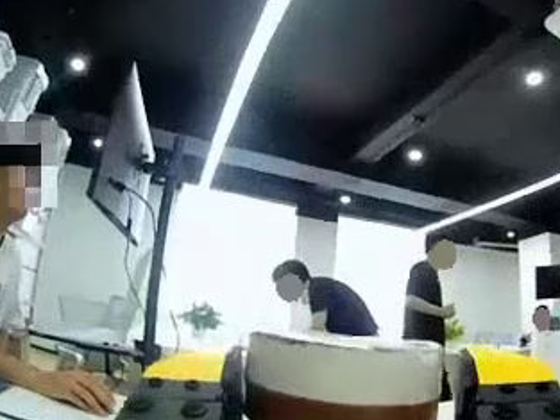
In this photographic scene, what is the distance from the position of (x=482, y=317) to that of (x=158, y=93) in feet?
16.809

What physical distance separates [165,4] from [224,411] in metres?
2.838

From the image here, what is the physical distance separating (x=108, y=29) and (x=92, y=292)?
2.796 metres

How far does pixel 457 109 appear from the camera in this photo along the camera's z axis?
2.959m

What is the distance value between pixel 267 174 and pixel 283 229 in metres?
0.752

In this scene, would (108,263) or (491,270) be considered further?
(491,270)

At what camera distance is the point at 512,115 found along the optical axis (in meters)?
2.833

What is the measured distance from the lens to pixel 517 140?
10.385 feet

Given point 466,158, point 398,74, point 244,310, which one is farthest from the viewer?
point 244,310

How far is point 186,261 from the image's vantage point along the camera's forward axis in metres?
4.475

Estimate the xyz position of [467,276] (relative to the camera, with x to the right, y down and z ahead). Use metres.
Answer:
(2.729, 1.030, 5.035)

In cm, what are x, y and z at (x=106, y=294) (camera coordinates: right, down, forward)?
(-201.2, 97.7, 394.3)

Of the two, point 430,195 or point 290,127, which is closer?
point 290,127

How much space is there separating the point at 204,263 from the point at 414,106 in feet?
9.840

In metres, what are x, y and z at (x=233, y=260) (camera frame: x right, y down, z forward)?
(-0.583, 0.619, 4.644)

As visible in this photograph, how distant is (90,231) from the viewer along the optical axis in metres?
4.117

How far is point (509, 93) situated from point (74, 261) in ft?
15.716

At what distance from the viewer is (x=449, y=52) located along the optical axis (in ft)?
7.715

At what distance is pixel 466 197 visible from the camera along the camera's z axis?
15.086 feet

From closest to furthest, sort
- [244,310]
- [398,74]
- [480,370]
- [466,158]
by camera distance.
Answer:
[480,370], [398,74], [466,158], [244,310]

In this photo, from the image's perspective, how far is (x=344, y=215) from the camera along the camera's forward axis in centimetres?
523.4

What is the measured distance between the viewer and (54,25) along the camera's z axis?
8.497ft

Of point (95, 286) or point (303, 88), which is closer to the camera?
point (303, 88)
